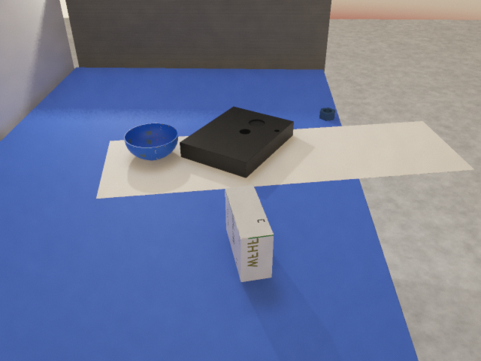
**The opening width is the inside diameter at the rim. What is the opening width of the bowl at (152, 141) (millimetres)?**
100mm

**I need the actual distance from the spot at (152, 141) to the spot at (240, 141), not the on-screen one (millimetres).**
184mm

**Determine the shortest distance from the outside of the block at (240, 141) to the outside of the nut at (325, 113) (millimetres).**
106mm

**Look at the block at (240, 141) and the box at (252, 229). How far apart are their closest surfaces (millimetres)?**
136mm

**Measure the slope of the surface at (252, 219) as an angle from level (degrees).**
0°

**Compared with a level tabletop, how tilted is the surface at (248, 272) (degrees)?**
90°

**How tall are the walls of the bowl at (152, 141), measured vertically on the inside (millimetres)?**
40mm

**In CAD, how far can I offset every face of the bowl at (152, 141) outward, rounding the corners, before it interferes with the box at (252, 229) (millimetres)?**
226mm

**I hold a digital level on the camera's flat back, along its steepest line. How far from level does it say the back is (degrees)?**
57°

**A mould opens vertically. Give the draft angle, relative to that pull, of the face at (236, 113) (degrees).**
90°

